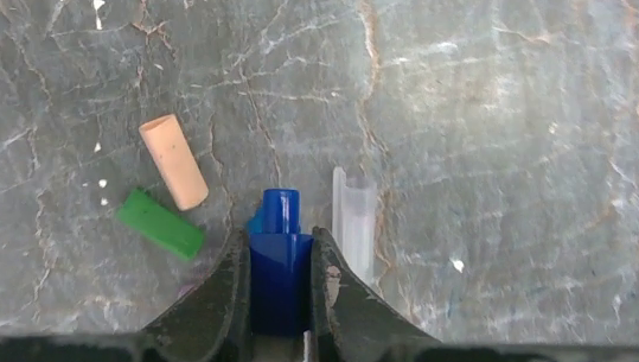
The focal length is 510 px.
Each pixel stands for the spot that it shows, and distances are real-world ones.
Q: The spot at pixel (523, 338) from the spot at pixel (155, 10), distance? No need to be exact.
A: approximately 18 centimetres
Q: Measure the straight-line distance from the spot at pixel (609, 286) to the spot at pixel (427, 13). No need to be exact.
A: approximately 13 centimetres
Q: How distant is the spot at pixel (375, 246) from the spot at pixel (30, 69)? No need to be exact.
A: approximately 13 centimetres
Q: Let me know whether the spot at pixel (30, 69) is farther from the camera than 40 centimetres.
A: no
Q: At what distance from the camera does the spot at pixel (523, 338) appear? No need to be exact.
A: approximately 21 centimetres
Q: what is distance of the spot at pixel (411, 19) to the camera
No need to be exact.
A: approximately 16 centimetres
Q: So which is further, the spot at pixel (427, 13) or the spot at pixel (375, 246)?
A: the spot at pixel (375, 246)
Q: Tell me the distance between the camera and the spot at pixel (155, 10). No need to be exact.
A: approximately 15 centimetres
